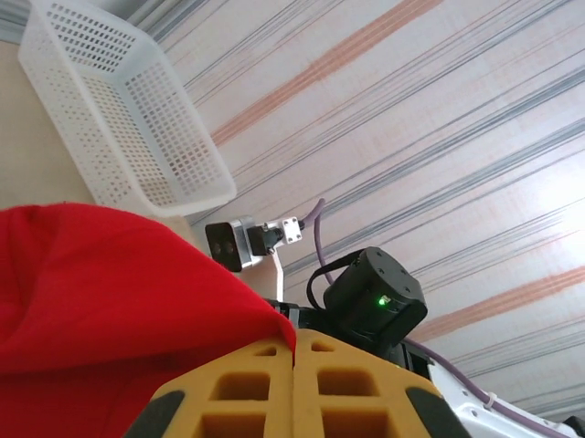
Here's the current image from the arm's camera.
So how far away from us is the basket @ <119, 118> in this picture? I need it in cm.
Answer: 63.5 centimetres
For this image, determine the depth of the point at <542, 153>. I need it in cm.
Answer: 57.1 centimetres
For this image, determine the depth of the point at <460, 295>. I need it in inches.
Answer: 25.7 inches
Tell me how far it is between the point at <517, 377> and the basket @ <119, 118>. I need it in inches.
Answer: 34.5 inches
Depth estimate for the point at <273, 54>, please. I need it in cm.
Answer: 64.0 centimetres
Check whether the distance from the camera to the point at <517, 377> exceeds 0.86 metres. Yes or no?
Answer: No
